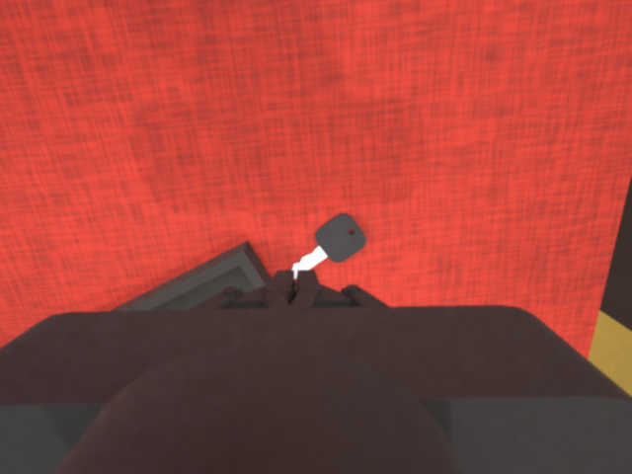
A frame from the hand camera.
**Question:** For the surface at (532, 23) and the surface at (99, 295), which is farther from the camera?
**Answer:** the surface at (99, 295)

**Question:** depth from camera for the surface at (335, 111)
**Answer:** about 18.0 centimeters

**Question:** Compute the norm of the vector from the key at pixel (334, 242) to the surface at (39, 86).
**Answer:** about 17.5 centimeters

